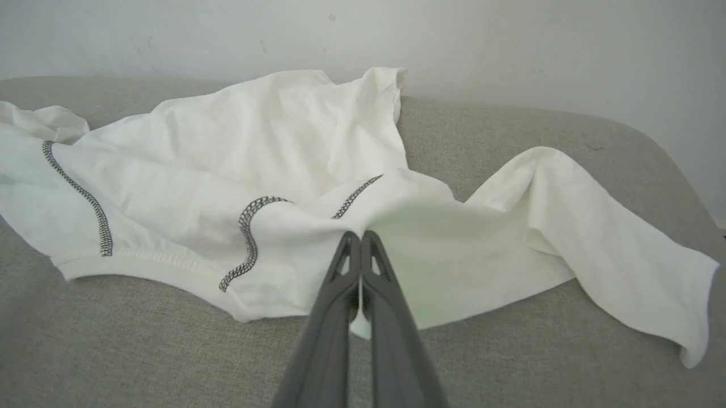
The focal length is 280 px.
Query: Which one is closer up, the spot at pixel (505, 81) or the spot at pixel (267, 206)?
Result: spot at pixel (267, 206)
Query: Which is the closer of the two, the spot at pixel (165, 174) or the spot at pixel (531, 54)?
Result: spot at pixel (165, 174)
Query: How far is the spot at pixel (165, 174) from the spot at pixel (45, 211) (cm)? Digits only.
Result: 12.1
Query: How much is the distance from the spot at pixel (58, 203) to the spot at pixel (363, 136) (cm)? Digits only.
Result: 25.8
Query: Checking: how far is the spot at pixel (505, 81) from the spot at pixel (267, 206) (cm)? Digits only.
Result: 44.4
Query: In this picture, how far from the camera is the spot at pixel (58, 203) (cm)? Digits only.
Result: 21.6
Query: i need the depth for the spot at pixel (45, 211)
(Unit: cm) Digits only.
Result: 21.5
